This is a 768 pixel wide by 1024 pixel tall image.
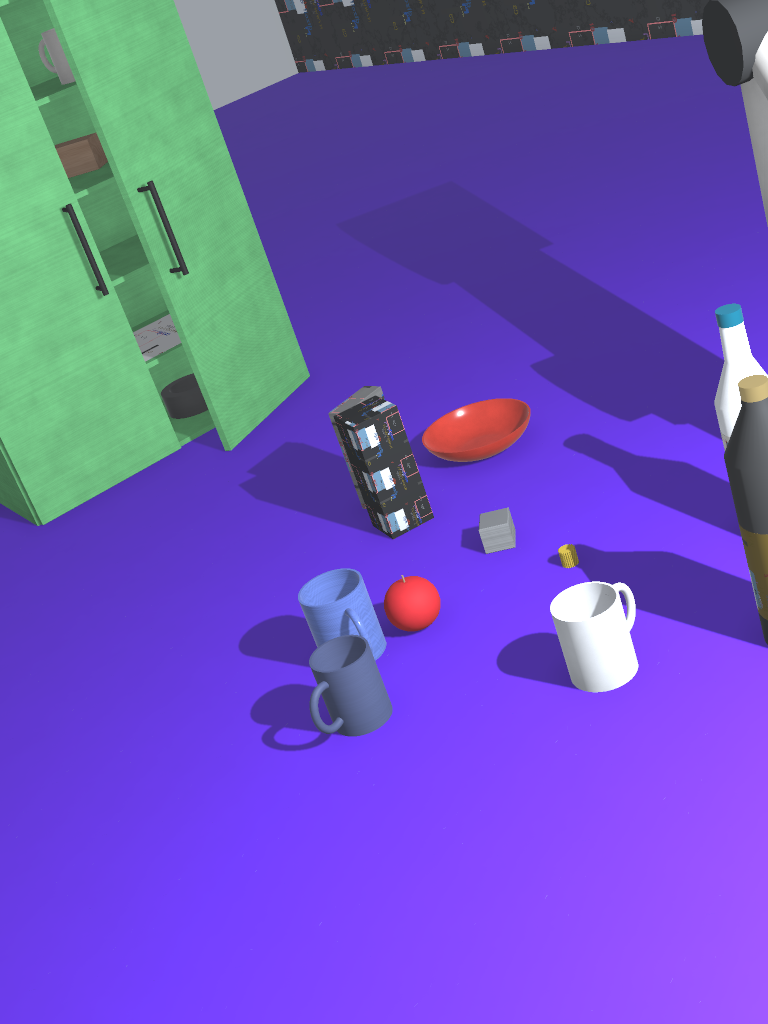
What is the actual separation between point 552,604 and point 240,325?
3.917 ft

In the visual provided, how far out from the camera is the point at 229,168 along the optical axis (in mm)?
2524

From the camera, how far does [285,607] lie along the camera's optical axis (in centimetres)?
192.7

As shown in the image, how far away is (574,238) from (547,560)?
135.3 cm

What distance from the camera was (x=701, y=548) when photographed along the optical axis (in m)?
1.73

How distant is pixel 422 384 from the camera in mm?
2506

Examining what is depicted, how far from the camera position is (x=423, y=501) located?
6.591 ft

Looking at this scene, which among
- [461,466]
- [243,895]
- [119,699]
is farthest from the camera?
[461,466]

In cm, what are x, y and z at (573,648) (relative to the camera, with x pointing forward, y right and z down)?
(151.2, 21.1, 15.2)

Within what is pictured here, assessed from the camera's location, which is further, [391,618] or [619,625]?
[391,618]

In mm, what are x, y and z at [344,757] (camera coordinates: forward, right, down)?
(1571, -46, 284)

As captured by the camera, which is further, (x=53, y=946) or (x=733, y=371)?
(x=733, y=371)

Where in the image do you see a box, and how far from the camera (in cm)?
[384, 466], 196.3 cm

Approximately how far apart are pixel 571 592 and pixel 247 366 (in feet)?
3.82

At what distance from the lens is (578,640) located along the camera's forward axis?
150.1cm

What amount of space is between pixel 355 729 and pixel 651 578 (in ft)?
1.38

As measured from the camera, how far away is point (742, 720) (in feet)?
4.63

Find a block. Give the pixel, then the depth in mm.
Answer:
[497, 530], 1861 mm

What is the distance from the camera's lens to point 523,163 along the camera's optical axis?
3.68m
